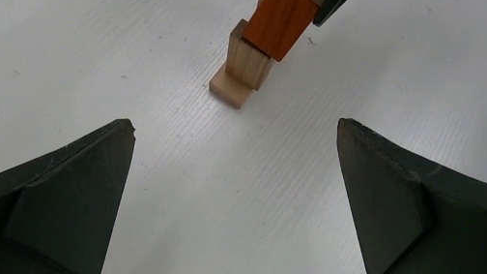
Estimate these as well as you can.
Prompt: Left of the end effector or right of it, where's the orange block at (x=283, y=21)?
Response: right

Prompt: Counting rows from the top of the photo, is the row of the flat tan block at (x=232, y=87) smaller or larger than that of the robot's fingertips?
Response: smaller

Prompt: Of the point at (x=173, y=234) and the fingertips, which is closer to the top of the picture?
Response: the fingertips

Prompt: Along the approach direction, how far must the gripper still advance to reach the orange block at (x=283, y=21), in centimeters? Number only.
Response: 8.3

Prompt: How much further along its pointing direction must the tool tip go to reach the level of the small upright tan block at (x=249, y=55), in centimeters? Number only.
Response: 8.4

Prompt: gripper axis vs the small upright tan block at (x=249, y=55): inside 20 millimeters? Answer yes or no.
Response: no

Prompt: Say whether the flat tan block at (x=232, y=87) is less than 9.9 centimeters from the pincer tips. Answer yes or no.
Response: no

